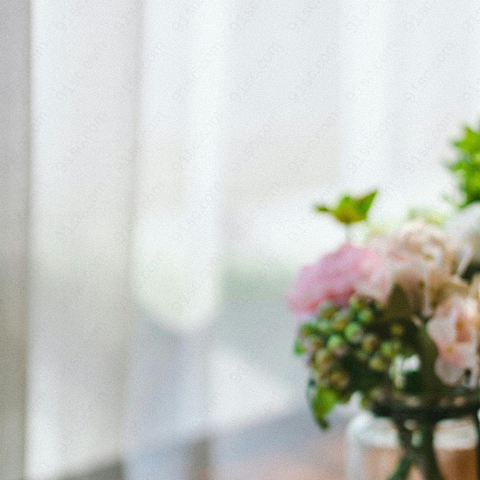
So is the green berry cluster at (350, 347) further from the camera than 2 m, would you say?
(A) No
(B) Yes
A
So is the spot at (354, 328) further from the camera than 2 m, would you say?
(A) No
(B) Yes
A
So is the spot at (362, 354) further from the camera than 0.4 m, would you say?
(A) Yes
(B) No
A
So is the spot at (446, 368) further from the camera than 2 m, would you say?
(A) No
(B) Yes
A
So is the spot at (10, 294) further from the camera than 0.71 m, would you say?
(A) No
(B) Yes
B
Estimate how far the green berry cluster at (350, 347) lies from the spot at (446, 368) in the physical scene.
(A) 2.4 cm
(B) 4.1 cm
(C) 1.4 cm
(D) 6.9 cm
D
